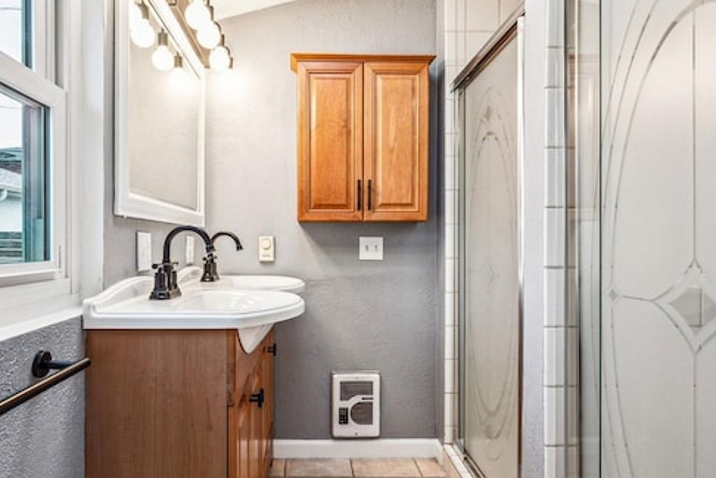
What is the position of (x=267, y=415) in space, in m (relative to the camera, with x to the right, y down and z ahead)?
(-0.36, 0.70, 1.75)

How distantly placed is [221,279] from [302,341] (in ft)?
1.73

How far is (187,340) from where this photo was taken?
3.43 feet

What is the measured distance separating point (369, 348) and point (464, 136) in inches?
44.3

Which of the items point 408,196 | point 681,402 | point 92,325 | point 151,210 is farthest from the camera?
point 408,196

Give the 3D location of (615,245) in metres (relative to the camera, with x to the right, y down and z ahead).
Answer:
(0.52, 0.01, 0.96)

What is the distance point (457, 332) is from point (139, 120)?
5.30ft

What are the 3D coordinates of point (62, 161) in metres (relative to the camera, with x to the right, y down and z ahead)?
(-0.74, -0.19, 1.07)

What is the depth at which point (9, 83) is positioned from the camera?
884 mm

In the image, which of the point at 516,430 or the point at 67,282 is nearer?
the point at 67,282

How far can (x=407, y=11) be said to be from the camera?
2.35 m

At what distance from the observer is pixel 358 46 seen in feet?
7.65

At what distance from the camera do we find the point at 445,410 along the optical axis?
2.18m

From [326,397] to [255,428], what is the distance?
0.91 metres

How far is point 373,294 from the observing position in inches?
90.9

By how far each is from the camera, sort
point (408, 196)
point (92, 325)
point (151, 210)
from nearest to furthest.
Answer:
point (92, 325) → point (151, 210) → point (408, 196)

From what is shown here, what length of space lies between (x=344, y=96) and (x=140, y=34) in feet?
3.15

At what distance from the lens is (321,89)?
212 centimetres

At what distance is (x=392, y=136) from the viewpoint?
2140mm

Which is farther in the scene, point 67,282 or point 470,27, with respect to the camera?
point 470,27

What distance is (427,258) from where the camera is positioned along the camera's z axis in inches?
92.1

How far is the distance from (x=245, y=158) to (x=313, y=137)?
40 cm

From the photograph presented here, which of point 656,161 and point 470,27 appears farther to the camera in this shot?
point 470,27
